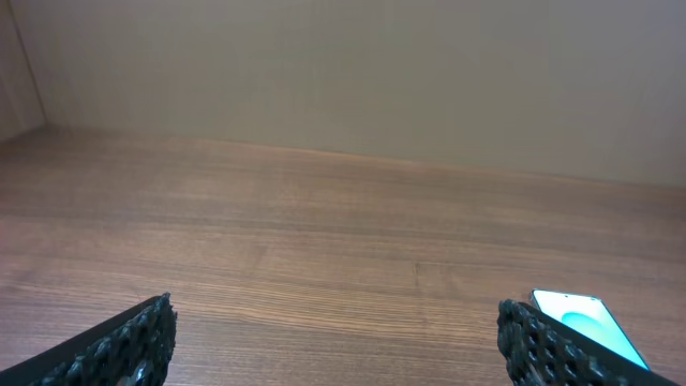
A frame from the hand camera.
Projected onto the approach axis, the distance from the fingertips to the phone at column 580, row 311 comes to 17.6 cm.
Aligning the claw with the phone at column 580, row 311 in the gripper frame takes 22.7 cm to the right and 17.3 cm down.
